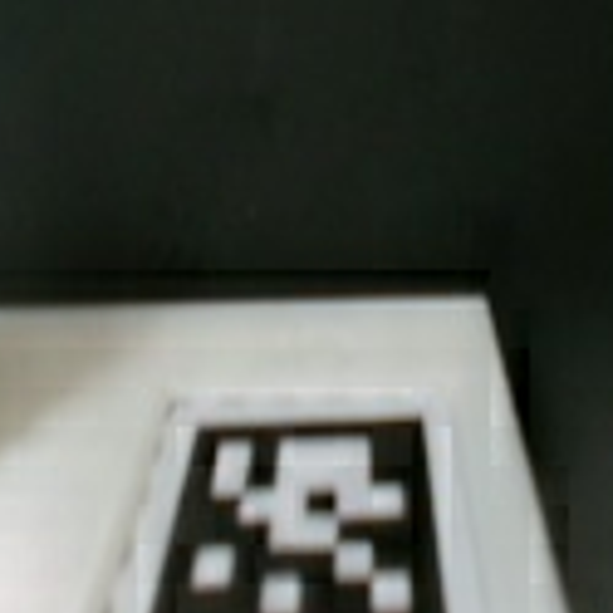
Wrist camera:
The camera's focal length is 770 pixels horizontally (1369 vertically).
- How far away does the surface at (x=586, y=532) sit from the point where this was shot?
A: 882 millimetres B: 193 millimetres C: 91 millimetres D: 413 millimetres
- C
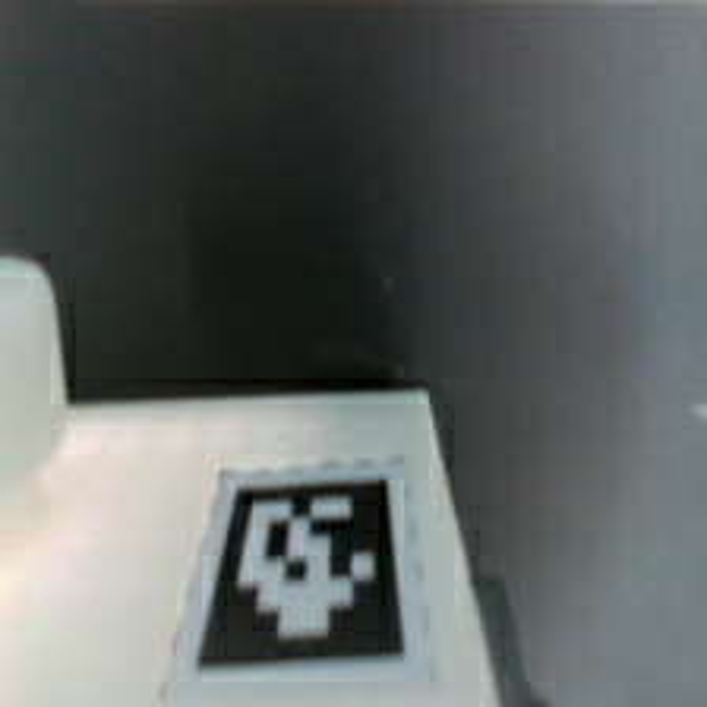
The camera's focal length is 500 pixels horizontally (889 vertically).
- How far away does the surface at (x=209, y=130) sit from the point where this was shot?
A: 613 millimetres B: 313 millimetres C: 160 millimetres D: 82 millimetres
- D
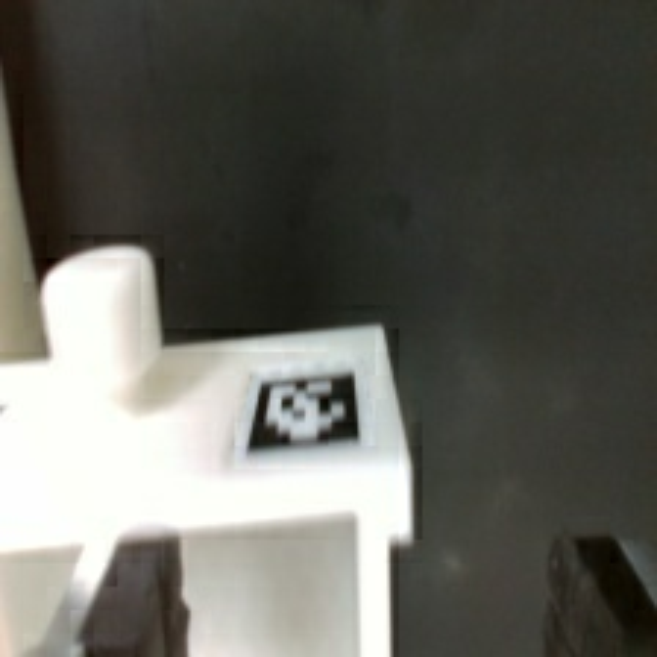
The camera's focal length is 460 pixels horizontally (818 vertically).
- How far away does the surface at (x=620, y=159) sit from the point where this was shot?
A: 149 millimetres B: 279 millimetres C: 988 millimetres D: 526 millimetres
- A
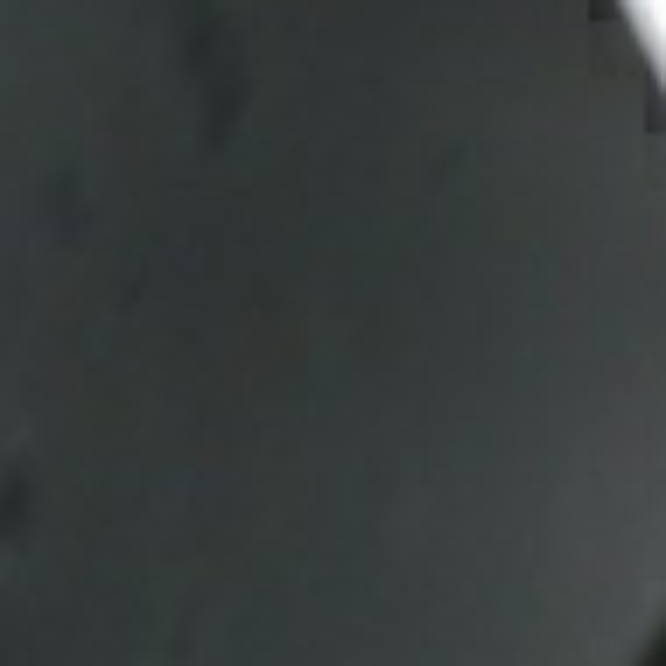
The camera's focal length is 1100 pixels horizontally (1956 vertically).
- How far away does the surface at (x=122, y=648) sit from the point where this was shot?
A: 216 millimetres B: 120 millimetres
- A
